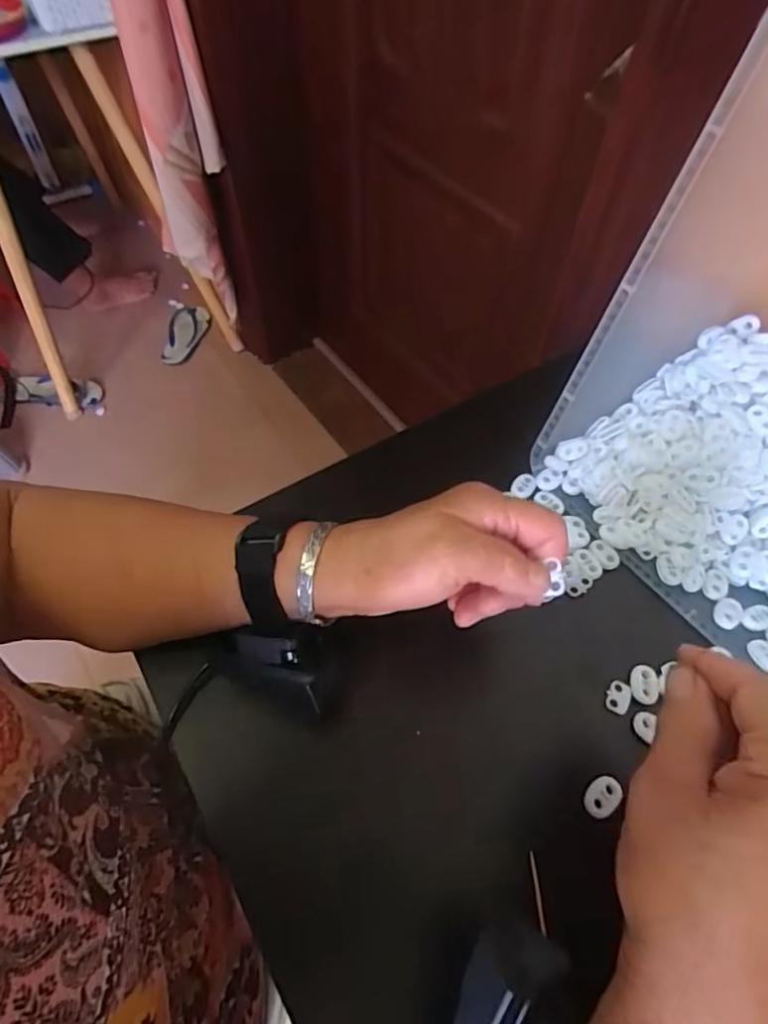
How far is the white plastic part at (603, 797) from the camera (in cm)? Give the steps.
Opposite edges: (603, 775), (603, 819)
Actual size ≈ 2.4 cm
Apparent size = 819 - 775 = 44 px
Focal length ≈ 560 px
Distance from the camera = focal length * actual size / apparent size = 560 * 2.4 / 44 = 30.5 cm
